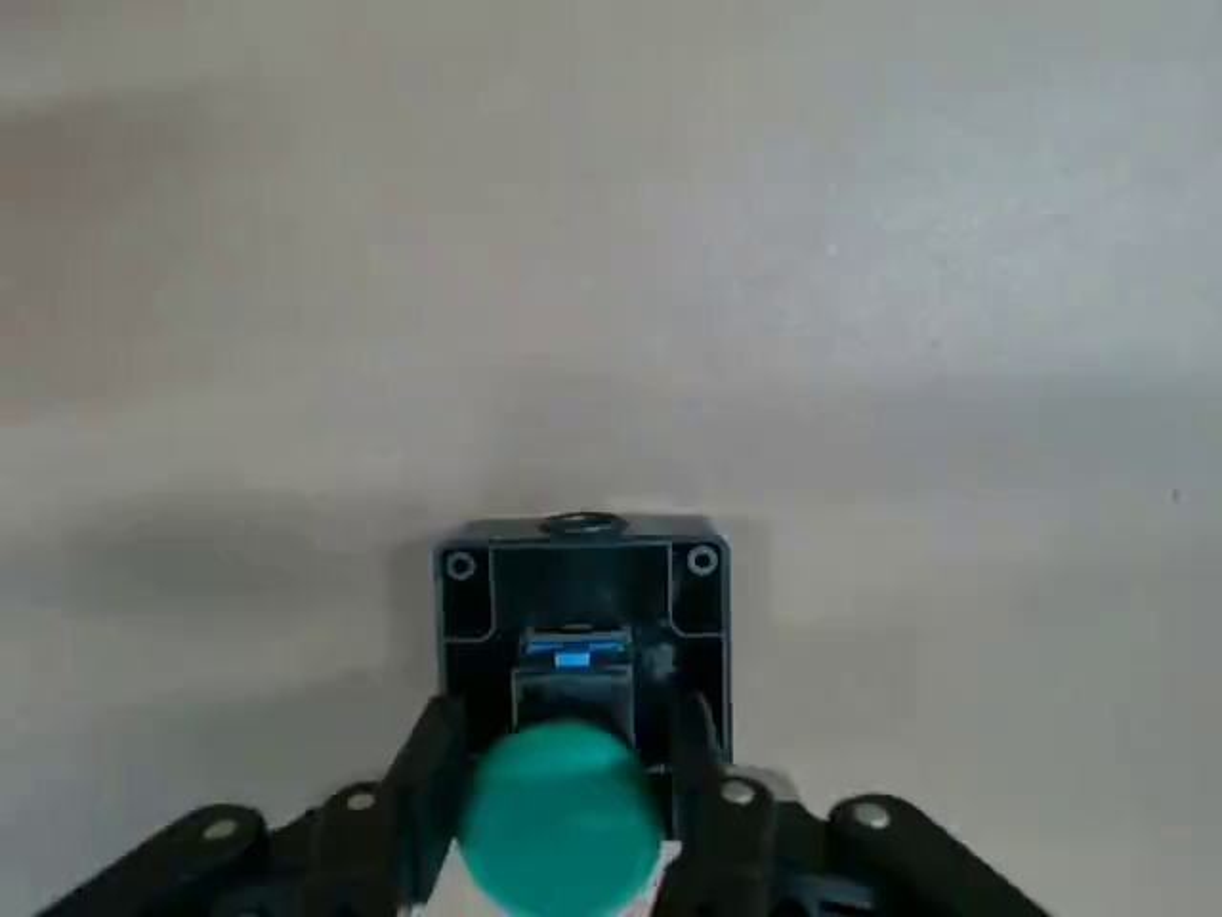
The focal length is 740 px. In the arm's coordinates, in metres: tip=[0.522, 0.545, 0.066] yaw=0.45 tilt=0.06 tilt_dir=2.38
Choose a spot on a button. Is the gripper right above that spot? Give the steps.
Button: at (560, 820)
Going straight down, the gripper lands at: (572, 720)
Gap right in the image ≈ -0.001 m
Gap up in the image ≈ -0.009 m
Image right, in the arm's axes = (cos(yaw), sin(yaw)) = (cos(0.45), sin(0.45)) = (0.900, 0.435)
Image up, in the arm's axes = (-sin(yaw), cos(yaw)) = (-0.435, 0.900)
Move = gap right * image right + gap up * image up = -0.001 * (0.900, 0.435) + (-0.009) * (-0.435, 0.900) = (0.003, -0.009) m
New position = tip + move = (0.522, 0.545) + (0.003, -0.009) = (0.525, 0.536) m
Length of the move = sqrt(0.003^2 + (-0.009)^2) = 0.009 m
Lined up (within 0.02 m)? 0.009 < 0.02, so yes
